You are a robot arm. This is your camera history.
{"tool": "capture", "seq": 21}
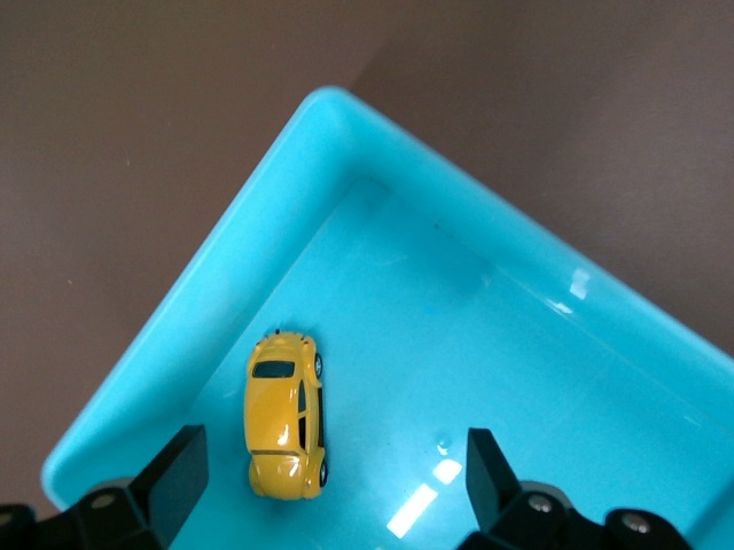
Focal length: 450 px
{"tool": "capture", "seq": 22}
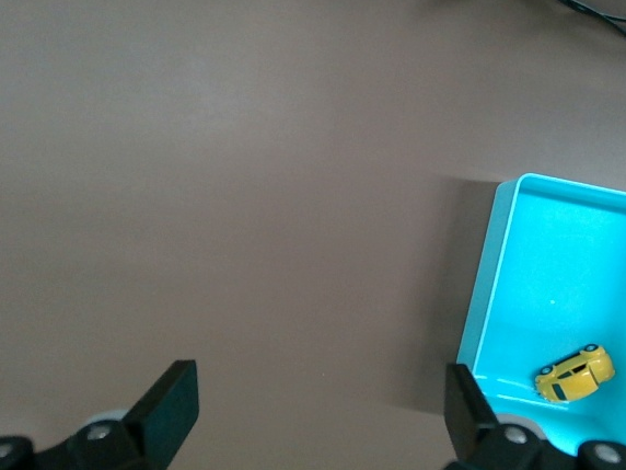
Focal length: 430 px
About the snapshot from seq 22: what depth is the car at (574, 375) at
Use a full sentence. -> The depth at the car at (574, 375) is 56 cm.
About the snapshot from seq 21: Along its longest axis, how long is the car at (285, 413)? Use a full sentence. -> The actual length of the car at (285, 413) is close to 11 cm.
